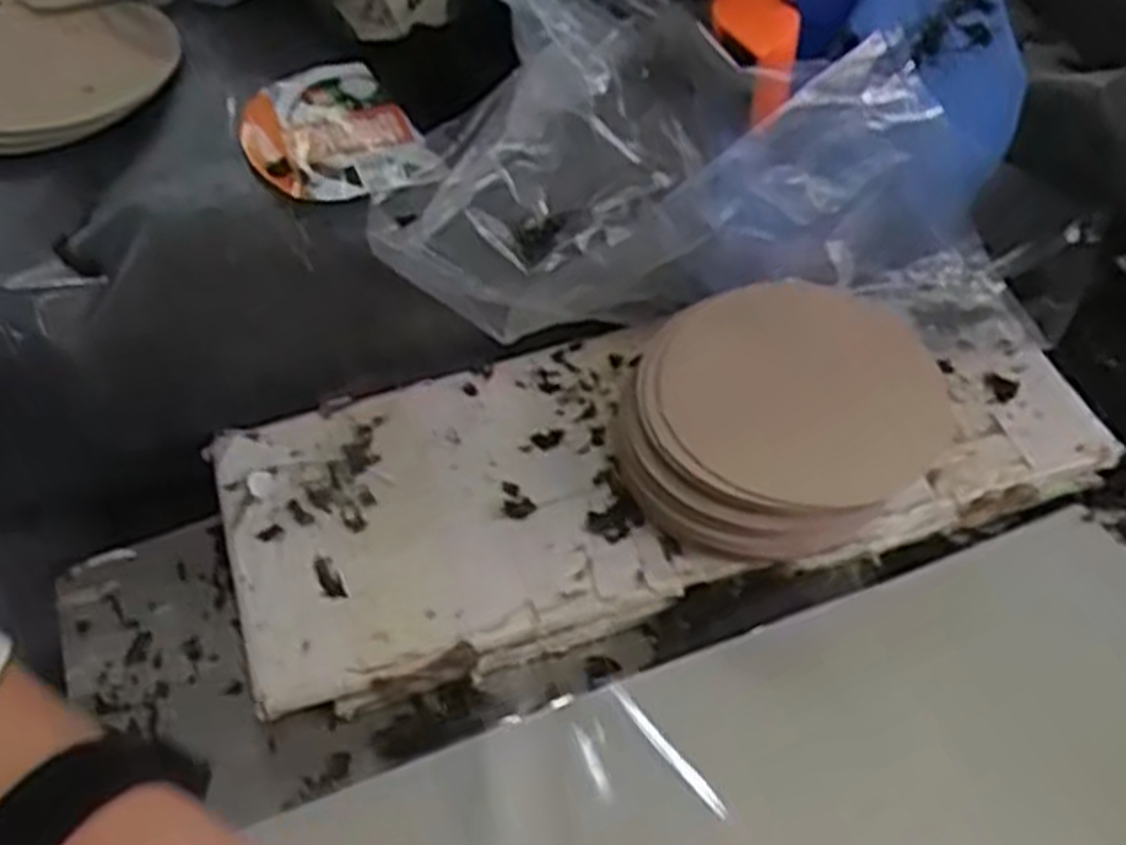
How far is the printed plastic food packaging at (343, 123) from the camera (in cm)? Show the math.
Endpoints: (251, 167), (399, 107)
True span ~ 8.7 cm
Span in pixels = sqrt((399 - 251)**2 + (167 - 107)**2) = 160 px
Focal length ~ 1090 px
Depth = focal length * true span / span in pixels = 1090 * 8.7 / 160 = 59.3 cm
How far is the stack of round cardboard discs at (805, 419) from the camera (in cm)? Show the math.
Endpoints: (613, 426), (956, 424)
True span ~ 17.2 cm
Span in pixels = sqrt((956 - 613)**2 + (426 - 424)**2) = 343 px
Depth = focal length * true span / span in pixels = 1090 * 17.2 / 343 = 54.7 cm
